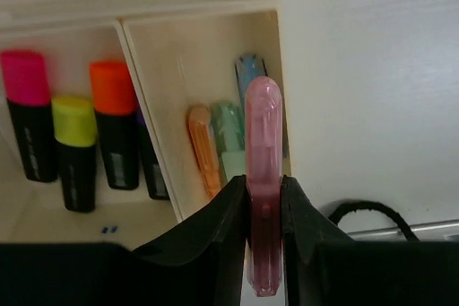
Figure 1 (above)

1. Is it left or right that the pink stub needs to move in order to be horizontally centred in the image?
right
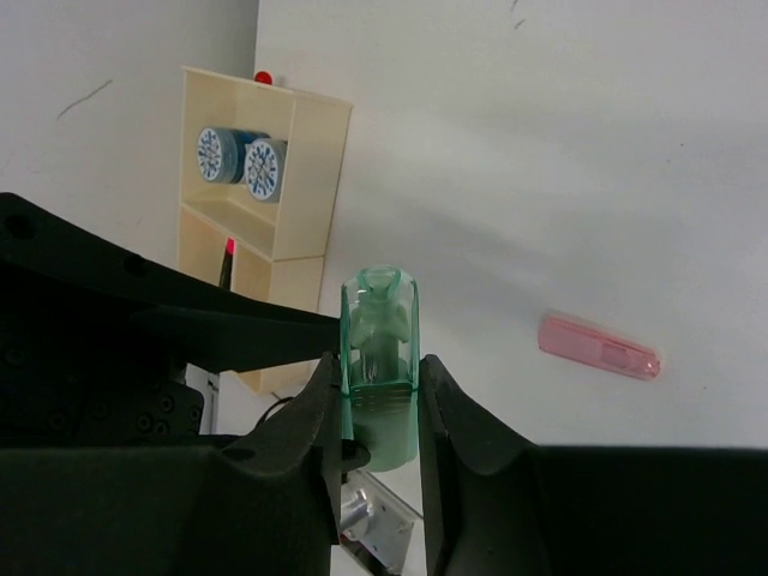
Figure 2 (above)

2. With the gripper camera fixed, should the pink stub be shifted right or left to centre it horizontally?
left
